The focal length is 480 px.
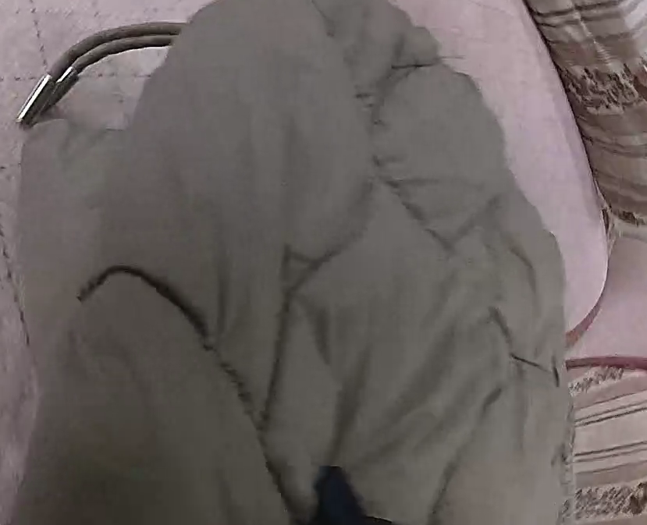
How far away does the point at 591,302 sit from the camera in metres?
0.76

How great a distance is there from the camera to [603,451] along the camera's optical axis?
28.28 inches

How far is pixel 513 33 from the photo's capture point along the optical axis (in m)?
0.42

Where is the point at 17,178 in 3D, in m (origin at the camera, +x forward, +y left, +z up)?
(0.109, 0.080, 0.027)

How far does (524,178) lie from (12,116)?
0.54 meters

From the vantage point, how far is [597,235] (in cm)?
66.2

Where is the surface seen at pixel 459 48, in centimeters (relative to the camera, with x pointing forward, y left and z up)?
(42.0, -14.0, 20.8)

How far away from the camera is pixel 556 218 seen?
595 mm

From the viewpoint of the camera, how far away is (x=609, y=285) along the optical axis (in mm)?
850

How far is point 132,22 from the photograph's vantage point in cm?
17.0

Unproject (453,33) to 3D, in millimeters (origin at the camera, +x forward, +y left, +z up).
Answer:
(409, -132, 218)

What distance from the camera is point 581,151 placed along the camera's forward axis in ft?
1.83

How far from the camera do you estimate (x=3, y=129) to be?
10.9cm
